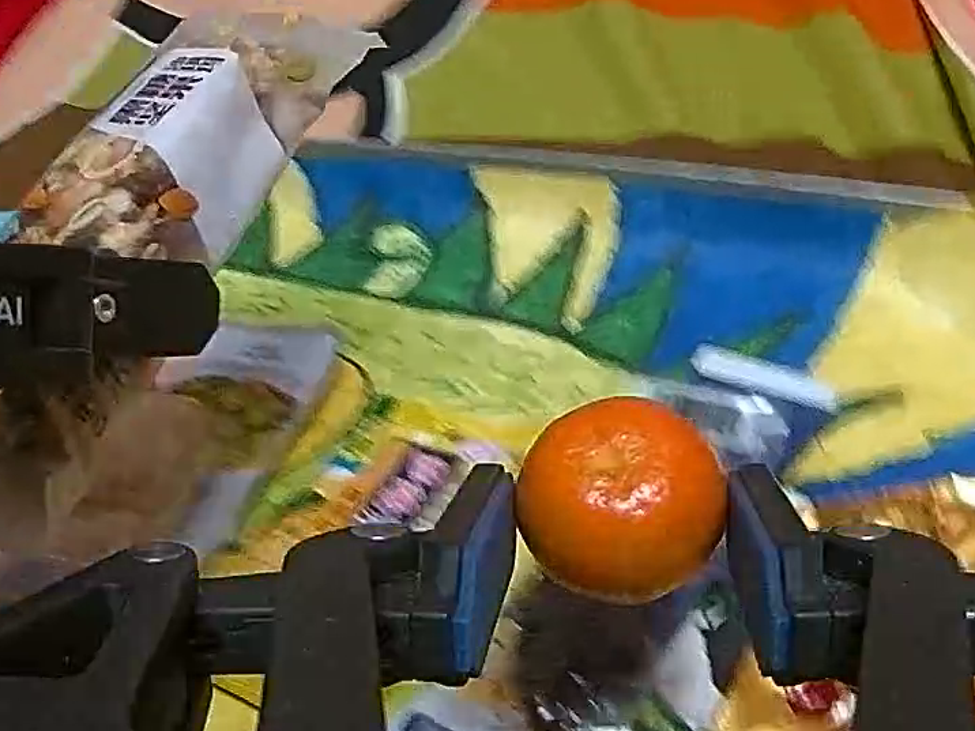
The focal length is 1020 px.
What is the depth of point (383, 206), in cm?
38.7
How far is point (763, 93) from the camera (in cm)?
43.5
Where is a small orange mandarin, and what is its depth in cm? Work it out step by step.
Location: (620, 483)
Edges: (529, 547), (714, 454)
Span in pixels = sqrt((714 - 529)**2 + (547 - 454)**2) = 207 px
True span ~ 2.9 cm
Distance from the camera = focal length * true span / span in pixels = 1020 * 2.9 / 207 = 14.3 cm
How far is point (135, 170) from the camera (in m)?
0.193
